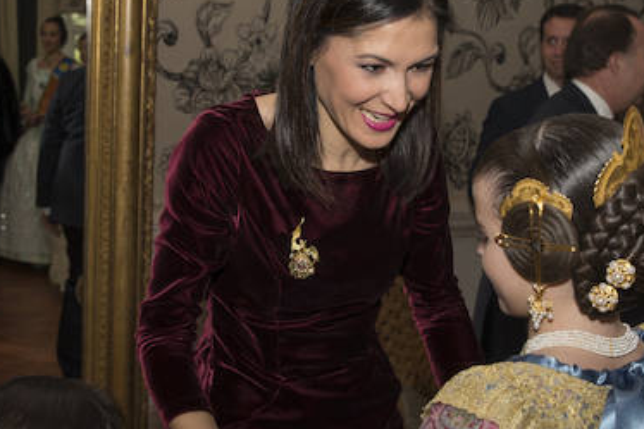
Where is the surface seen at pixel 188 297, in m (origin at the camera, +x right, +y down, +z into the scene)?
(-0.21, 0.13, 1.81)

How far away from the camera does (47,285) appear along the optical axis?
363 centimetres

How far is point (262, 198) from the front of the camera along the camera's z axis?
182 centimetres

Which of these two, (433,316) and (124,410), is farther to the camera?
(124,410)

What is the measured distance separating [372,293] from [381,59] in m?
0.45

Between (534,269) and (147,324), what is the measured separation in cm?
70

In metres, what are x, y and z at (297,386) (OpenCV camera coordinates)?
(-0.04, 0.28, 1.86)

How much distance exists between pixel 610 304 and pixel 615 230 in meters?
0.09

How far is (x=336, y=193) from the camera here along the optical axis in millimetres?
1847

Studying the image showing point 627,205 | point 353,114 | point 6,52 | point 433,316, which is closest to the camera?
point 627,205

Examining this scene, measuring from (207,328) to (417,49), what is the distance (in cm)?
64

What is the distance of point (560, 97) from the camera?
139 inches

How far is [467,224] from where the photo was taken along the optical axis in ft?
14.9

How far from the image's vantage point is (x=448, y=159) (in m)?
4.39

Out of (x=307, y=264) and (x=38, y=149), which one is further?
(x=38, y=149)

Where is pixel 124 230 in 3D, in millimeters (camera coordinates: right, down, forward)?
(-610, 49, 3620)

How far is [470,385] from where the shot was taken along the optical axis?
1.30m

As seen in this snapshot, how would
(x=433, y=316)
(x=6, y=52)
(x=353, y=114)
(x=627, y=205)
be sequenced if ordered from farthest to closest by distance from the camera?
(x=6, y=52), (x=433, y=316), (x=353, y=114), (x=627, y=205)

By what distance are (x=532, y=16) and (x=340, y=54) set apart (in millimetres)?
2981

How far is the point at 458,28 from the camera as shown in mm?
4271

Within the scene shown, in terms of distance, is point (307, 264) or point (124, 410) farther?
point (124, 410)

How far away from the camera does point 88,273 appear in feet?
11.9

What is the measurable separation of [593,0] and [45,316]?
252 centimetres
